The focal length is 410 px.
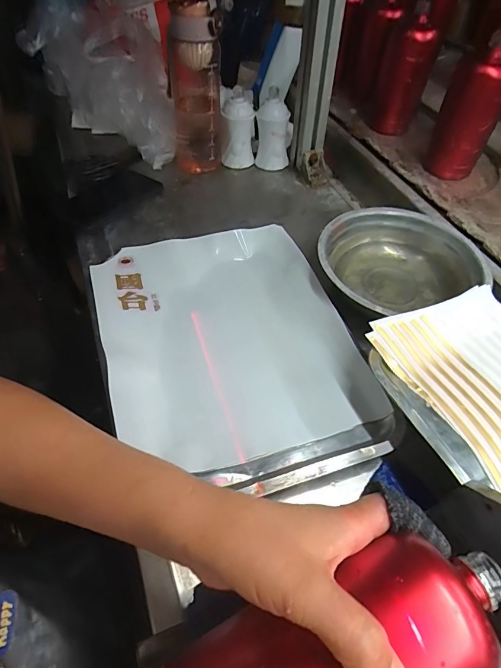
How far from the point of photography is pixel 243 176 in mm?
695

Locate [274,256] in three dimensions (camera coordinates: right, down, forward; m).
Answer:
(0.031, -0.101, 0.526)

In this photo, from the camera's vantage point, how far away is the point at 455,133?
24.67 inches

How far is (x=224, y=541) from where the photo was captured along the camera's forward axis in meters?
0.196

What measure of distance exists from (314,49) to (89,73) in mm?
370

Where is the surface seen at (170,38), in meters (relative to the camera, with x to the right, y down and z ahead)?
(-0.119, -0.438, 0.601)

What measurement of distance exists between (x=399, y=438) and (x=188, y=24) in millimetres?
593

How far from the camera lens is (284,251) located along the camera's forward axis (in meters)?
0.525

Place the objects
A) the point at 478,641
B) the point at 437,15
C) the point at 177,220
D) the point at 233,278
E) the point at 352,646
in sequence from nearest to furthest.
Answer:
the point at 352,646 < the point at 478,641 < the point at 233,278 < the point at 177,220 < the point at 437,15

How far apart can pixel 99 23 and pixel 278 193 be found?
37.4cm

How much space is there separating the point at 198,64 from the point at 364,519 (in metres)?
0.645

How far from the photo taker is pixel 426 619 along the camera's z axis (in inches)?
7.83

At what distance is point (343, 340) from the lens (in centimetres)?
45.9

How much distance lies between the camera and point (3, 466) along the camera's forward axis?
245mm

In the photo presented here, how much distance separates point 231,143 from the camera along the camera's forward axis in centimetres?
68.2

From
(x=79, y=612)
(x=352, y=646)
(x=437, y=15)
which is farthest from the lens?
(x=437, y=15)

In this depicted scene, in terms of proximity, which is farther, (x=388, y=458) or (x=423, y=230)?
(x=423, y=230)

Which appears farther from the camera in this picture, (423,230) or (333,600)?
(423,230)

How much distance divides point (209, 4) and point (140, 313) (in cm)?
41.4

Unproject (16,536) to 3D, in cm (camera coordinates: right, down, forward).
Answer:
(-20.5, 17.7, 35.5)

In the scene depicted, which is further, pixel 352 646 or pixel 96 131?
pixel 96 131

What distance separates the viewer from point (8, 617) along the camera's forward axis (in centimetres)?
26.8

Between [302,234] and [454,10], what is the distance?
0.870 meters
